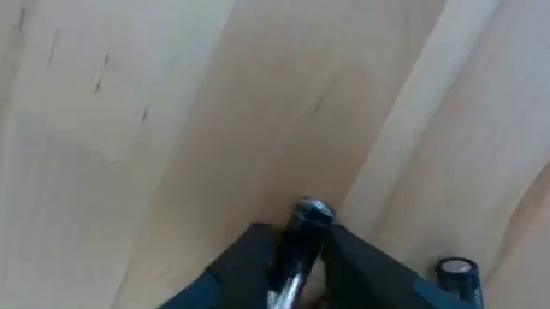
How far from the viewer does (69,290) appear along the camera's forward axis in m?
0.099

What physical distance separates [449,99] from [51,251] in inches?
4.18

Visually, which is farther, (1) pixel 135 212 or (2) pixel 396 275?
(1) pixel 135 212

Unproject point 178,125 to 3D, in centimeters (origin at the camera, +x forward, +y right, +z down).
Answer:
(9.3, -2.3, -0.7)

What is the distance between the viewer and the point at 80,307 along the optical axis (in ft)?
0.334

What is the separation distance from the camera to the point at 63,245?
3.77 inches

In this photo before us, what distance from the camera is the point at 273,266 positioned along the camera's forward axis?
0.094 metres

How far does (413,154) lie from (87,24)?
83 mm

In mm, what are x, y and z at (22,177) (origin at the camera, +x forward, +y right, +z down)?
(92, -63, 6)

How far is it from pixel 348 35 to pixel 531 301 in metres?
0.084

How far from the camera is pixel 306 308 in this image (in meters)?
0.098

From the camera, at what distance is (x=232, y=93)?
91mm

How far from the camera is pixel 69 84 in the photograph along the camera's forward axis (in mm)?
89

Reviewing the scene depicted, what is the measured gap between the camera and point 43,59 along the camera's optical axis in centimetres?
8.8

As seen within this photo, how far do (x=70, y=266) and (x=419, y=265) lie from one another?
0.091m

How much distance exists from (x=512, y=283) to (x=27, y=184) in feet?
0.416

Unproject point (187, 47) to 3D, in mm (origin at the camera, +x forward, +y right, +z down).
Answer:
(89, -20, -24)

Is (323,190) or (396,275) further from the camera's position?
(323,190)

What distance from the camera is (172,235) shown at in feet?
0.315

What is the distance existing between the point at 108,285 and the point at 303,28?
8.1 centimetres
